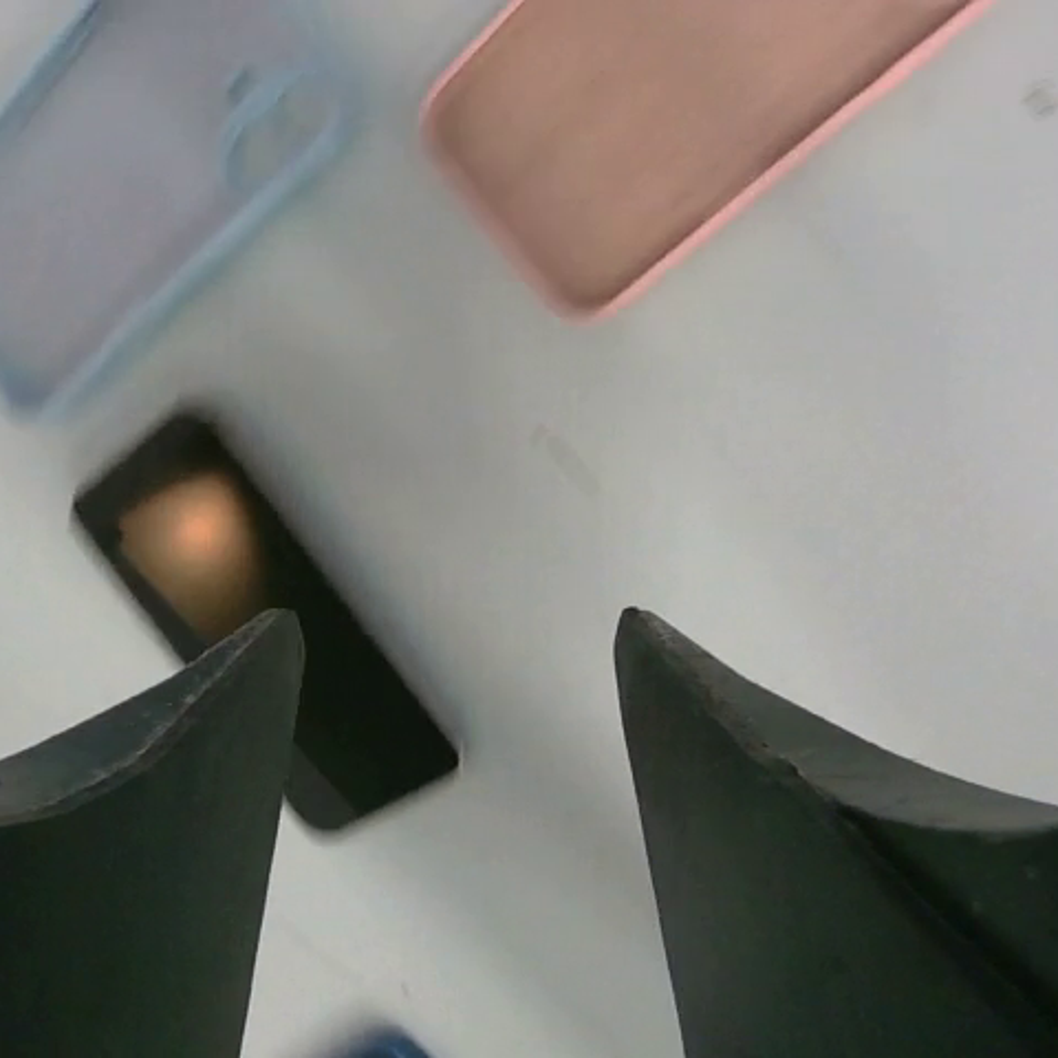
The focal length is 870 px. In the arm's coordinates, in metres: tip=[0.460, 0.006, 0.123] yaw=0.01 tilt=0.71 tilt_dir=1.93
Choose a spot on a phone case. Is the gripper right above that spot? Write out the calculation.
Phone case: pixel (173, 120)
Where the gripper would land: (572, 492)
Offset right in the image ≈ -0.125 m
Offset up in the image ≈ 0.111 m
Image right, in the arm's axes = (cos(yaw), sin(yaw)) = (cos(0.01), sin(0.01)) = (1.000, 0.010)
Image up, in the arm's axes = (-sin(yaw), cos(yaw)) = (-0.010, 1.000)
Move = offset right × image right + offset up × image up = -0.125 × (1.000, 0.010) + 0.111 × (-0.010, 1.000) = (-0.126, 0.110) m
Target = tip + move = (0.460, 0.006) + (-0.126, 0.110) = (0.334, 0.116) m
Length of the move = √((-0.126)² + 0.110²) = 0.167 m
Lined up (within 0.02 m)? 0.167 ≥ 0.02, so no
